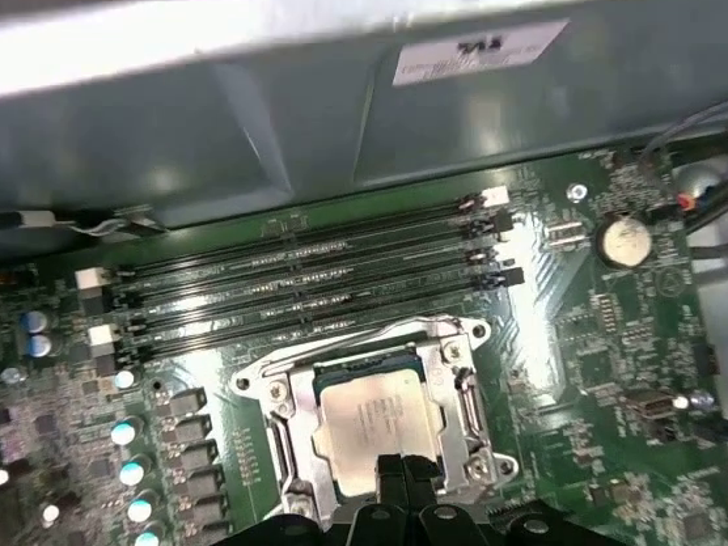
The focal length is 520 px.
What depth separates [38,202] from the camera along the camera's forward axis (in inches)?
5.67

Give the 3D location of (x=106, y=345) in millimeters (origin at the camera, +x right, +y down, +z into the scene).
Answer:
(-89, 25, 179)

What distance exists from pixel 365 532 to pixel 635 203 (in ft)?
0.576

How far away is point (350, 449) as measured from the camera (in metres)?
0.194

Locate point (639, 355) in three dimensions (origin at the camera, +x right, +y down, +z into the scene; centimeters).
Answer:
(11.4, 3.4, 21.1)

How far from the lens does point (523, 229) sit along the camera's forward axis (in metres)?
0.209

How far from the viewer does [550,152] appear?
0.207m

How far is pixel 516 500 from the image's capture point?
0.205 meters

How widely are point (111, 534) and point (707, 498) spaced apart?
24.0 cm

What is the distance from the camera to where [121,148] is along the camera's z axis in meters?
0.116

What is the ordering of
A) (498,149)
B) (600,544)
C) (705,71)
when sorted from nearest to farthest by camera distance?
1. (600,544)
2. (705,71)
3. (498,149)

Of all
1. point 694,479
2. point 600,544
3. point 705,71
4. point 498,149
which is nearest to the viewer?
point 600,544

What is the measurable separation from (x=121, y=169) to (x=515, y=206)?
0.476ft

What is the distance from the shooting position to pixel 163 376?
0.198 meters

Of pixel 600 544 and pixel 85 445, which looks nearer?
pixel 600 544

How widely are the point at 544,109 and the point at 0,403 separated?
214mm

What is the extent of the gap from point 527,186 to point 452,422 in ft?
0.323

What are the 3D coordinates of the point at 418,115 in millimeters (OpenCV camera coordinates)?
(13, -39, 129)

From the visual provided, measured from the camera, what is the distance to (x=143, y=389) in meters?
0.197

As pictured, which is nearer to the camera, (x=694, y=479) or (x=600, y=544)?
(x=600, y=544)

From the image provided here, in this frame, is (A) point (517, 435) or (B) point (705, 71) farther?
(A) point (517, 435)

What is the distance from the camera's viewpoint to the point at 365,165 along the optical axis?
6.73 inches

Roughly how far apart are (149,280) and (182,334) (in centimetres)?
2.4
